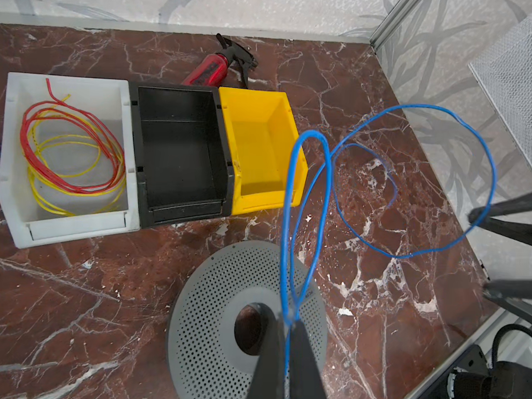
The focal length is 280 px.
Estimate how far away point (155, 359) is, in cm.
34.4
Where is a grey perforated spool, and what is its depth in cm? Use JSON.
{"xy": [235, 280], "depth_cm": 35.2}
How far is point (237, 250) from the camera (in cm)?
36.6
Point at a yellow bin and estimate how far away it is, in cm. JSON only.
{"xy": [257, 113], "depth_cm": 50.9}
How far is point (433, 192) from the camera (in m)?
0.685
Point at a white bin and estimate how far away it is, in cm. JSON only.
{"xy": [99, 96], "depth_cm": 37.0}
